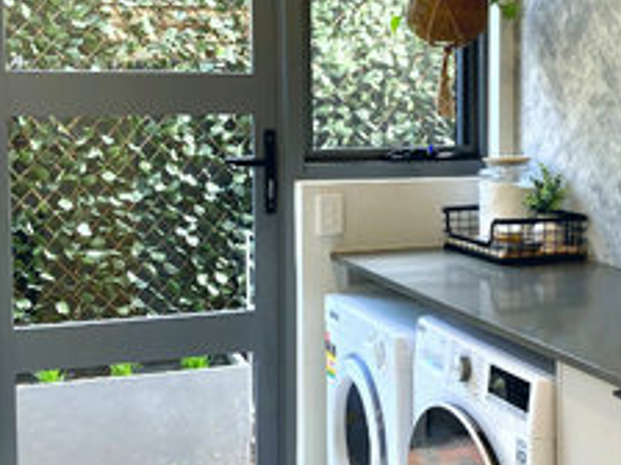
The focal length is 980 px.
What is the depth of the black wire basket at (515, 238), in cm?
259.0
